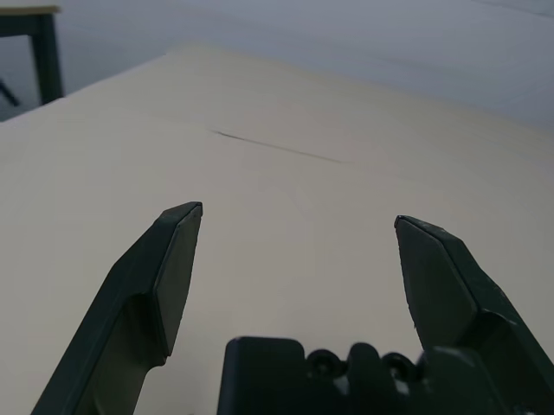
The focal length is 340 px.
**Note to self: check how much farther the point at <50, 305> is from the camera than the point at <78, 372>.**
About 11.6 cm further away.

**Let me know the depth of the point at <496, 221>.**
Somewhere near 33.2 cm.

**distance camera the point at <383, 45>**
Roughly 82.1 cm.

